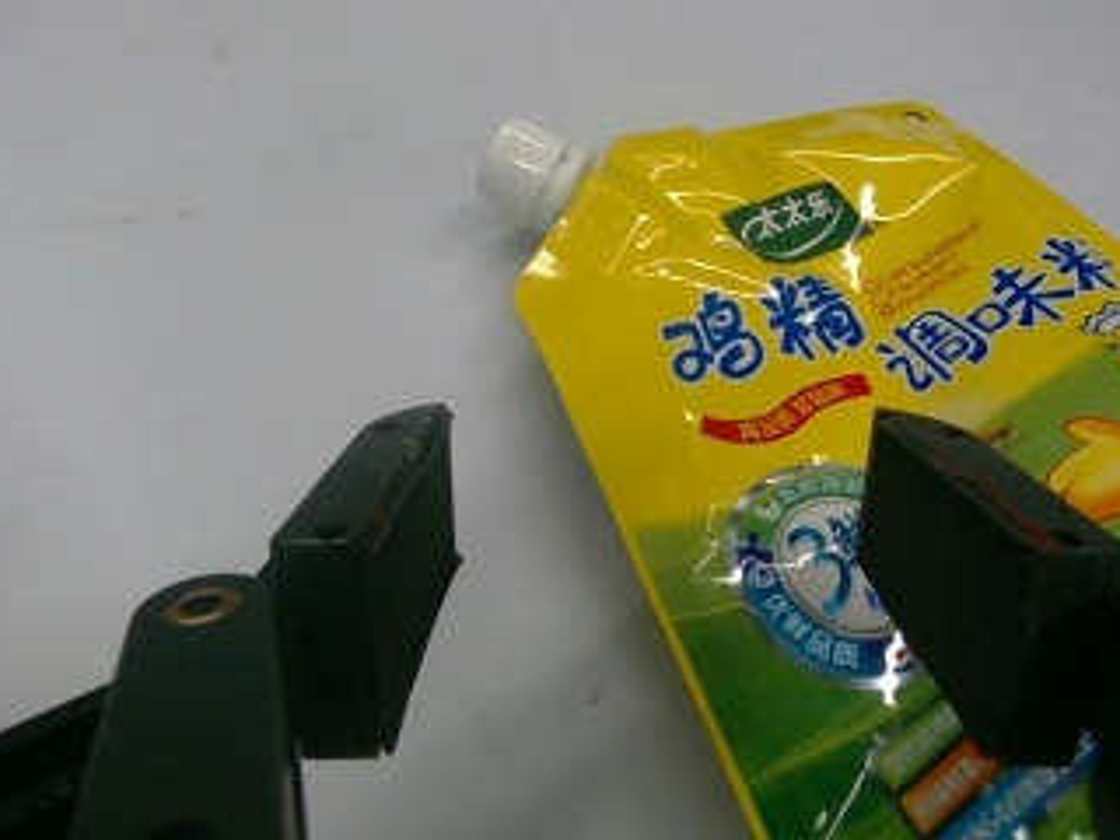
Interpolating halfway from the yellow pouch toward the white screw cap seen at (537, 166), is the new point to the left or right of where you started? Left.
If the white screw cap seen at (537, 166) were pulled directly toward the yellow pouch, would it move to the right or left in the image? Right.
